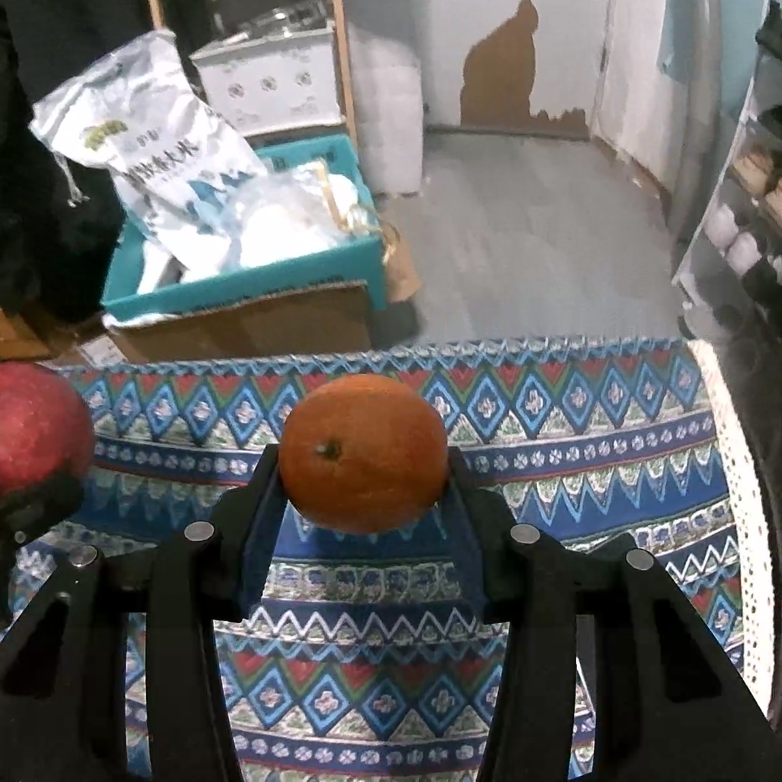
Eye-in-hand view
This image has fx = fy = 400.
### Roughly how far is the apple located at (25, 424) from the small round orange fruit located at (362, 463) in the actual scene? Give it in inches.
5.0

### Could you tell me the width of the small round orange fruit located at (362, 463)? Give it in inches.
1.7

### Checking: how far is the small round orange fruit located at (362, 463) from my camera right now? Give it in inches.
3.5

